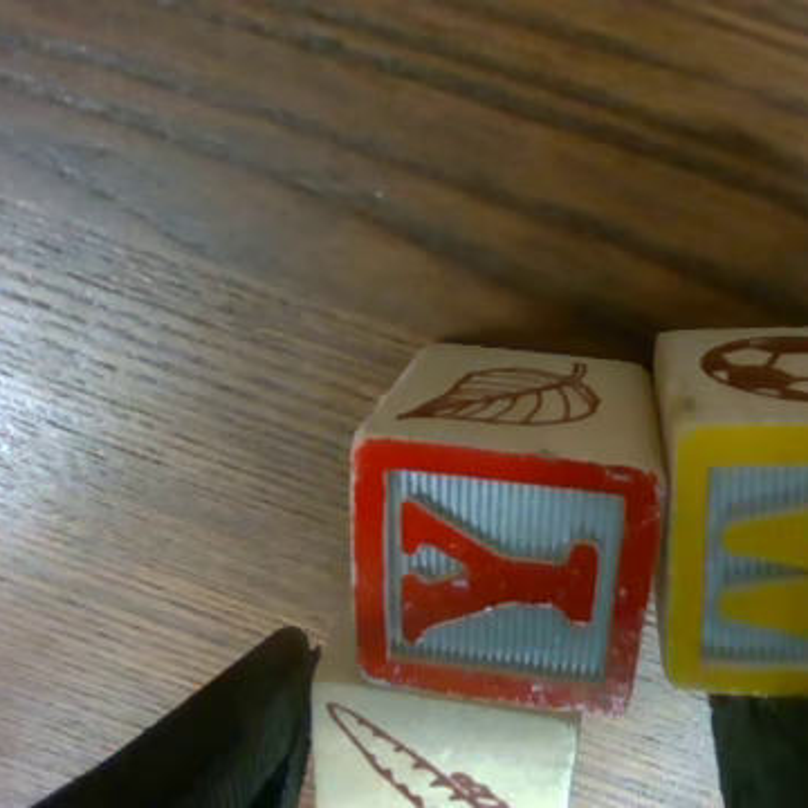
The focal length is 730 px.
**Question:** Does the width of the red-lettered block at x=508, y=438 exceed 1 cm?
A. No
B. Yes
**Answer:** B. Yes

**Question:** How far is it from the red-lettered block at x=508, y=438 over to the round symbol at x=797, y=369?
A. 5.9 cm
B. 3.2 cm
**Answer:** B. 3.2 cm

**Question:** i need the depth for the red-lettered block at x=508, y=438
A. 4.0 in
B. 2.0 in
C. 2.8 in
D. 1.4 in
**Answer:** C. 2.8 in

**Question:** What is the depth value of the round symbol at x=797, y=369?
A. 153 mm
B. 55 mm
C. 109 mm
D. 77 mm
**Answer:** D. 77 mm

